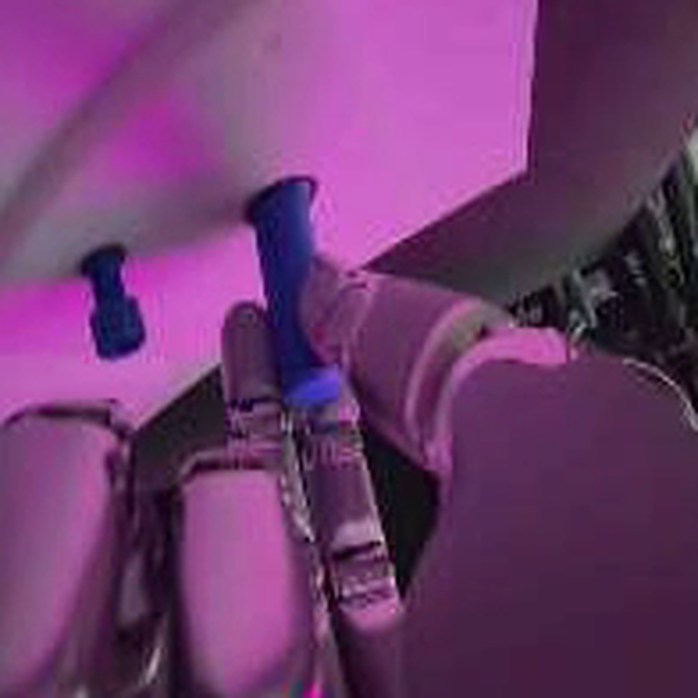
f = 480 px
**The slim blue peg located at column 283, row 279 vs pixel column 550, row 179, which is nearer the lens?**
The slim blue peg located at column 283, row 279.

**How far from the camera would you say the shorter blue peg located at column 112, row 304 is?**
11.2 centimetres.

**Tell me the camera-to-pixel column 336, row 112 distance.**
12.3 centimetres.

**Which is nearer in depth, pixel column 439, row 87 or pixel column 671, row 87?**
Pixel column 439, row 87.

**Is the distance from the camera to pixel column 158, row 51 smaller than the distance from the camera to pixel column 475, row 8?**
Yes.

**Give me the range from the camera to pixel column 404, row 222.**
21.4 centimetres.

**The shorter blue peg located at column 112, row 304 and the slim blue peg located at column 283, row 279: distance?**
4.4 centimetres.

